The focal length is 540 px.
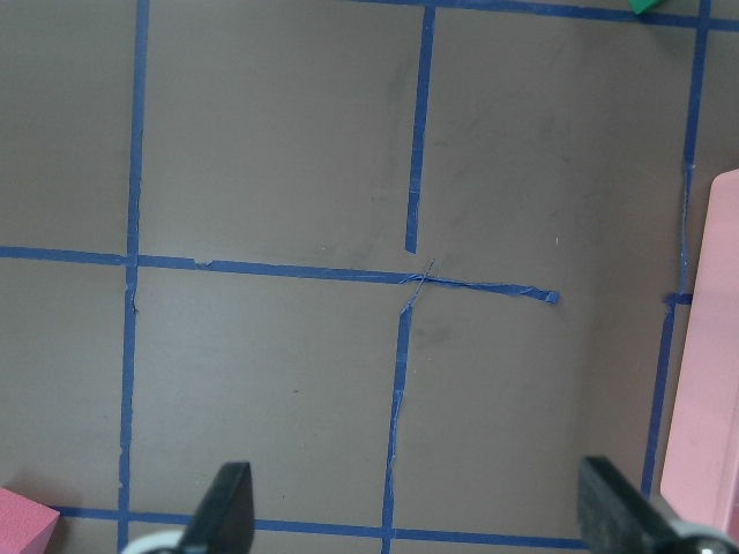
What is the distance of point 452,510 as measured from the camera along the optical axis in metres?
0.493

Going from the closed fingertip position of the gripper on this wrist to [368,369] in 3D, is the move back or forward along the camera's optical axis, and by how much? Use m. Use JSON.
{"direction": "forward", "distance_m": 0.320}

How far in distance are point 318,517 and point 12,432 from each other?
0.946 feet

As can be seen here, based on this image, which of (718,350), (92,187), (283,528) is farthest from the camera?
(283,528)

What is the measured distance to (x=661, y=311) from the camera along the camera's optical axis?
477 mm

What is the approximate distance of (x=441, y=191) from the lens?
46.5 centimetres

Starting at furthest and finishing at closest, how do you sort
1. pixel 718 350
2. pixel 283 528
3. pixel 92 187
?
pixel 283 528 → pixel 92 187 → pixel 718 350

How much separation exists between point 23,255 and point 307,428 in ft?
0.960

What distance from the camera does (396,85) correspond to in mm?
456

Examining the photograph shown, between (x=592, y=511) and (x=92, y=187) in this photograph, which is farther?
(x=92, y=187)

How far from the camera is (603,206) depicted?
0.468 m

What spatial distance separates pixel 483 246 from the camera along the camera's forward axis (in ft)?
1.543

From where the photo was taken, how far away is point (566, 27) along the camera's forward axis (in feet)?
1.486

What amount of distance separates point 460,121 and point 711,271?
247 millimetres

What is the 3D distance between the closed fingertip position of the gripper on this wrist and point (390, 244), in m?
0.321

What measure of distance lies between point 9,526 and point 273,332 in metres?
0.272

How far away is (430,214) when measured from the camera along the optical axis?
0.467 metres

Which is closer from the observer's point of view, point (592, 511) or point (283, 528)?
point (592, 511)

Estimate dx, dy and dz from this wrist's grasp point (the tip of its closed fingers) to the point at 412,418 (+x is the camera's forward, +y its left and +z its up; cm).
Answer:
(32.4, -2.6, -6.8)

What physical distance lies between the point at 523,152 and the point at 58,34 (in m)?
0.408

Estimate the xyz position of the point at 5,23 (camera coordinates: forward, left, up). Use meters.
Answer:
(0.449, 0.309, 0.216)

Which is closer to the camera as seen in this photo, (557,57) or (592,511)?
(592,511)

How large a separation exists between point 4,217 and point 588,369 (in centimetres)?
53.3

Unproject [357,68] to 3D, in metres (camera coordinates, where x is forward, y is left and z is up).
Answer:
(0.455, 0.012, 0.179)

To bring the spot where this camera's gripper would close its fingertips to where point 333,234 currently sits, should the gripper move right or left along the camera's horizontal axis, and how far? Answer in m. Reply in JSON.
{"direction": "left", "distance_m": 0.045}

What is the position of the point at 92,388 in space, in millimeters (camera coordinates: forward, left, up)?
(480, 249, -98)

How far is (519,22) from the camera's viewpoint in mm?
452
